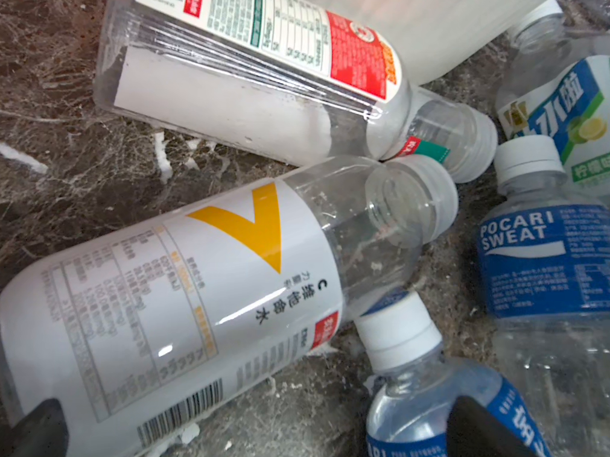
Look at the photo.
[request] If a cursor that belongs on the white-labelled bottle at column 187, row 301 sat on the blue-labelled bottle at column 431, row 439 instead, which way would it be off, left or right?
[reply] Right
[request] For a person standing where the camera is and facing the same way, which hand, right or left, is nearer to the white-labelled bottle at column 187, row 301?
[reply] Left
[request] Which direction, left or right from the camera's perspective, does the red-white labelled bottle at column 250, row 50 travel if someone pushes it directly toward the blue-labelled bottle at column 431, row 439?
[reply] Right
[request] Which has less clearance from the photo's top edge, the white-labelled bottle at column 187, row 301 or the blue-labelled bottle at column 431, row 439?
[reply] The white-labelled bottle
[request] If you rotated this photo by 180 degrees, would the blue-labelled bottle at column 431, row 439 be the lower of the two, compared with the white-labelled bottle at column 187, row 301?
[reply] No
